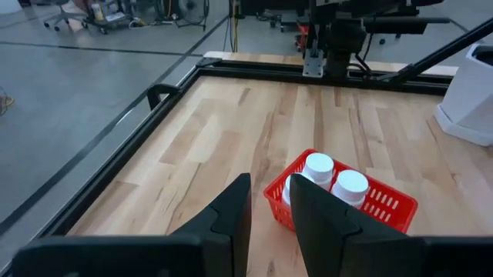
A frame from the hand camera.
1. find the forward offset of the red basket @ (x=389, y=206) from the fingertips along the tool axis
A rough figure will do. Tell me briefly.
Around 0.17 meters to go.
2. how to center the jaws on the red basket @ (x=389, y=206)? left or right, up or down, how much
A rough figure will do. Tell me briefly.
Move 0.17 meters right and 0.13 meters down.
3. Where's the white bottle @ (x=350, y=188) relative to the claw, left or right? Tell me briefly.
I'm going with right.
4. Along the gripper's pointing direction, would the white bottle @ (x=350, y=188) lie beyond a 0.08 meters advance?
yes
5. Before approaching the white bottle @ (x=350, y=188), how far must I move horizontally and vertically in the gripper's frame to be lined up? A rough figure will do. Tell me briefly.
You'd move 0.11 meters right and 0.10 meters down.
